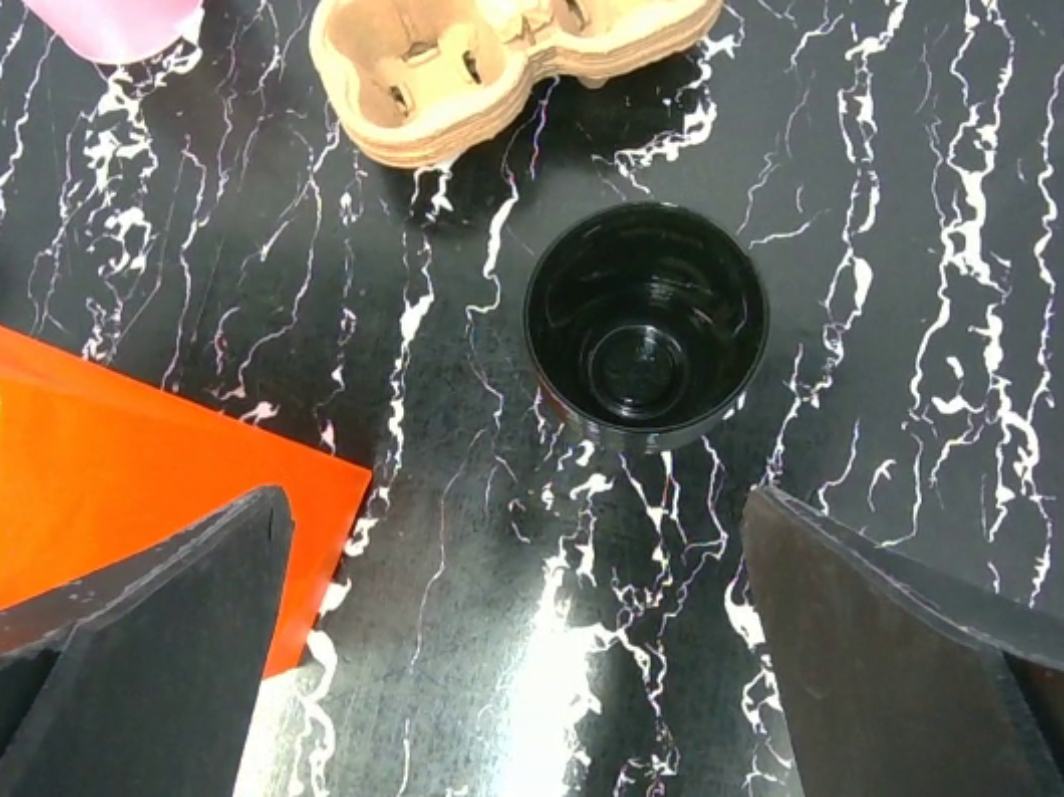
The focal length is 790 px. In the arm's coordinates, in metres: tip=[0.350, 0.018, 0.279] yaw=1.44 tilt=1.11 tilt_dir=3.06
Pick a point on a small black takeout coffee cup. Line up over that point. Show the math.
Small black takeout coffee cup: pixel (647, 314)
Spot straight below the gripper: (576, 559)
Gap right in the image ~ 0.038 m
Gap up in the image ~ 0.108 m
Image right, in the arm's axes = (cos(yaw), sin(yaw)) = (cos(1.44), sin(1.44)) = (0.130, 0.991)
Image up, in the arm's axes = (-sin(yaw), cos(yaw)) = (-0.991, 0.130)
Move = gap right * image right + gap up * image up = 0.038 * (0.130, 0.991) + 0.108 * (-0.991, 0.130) = (-0.102, 0.052) m
Target = tip + move = (0.350, 0.018) + (-0.102, 0.052) = (0.248, 0.070) m
Length of the move = sqrt((-0.102)**2 + 0.052**2) = 0.114 m
Already lined up (within 0.02 m)? 0.114 >= 0.02, so no
